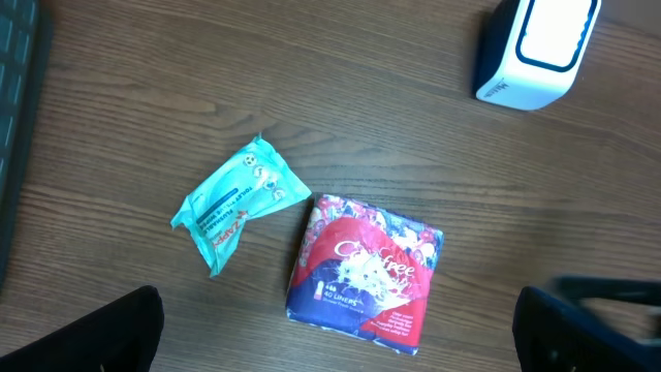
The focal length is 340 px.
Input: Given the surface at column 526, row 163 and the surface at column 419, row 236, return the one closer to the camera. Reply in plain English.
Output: That's the surface at column 419, row 236.
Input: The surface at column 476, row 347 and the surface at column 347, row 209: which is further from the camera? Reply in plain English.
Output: The surface at column 476, row 347.
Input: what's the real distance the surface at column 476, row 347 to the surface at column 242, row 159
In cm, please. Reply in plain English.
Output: The distance is about 33.4 cm.
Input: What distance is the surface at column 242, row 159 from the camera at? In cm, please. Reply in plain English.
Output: Approximately 33.0 cm.
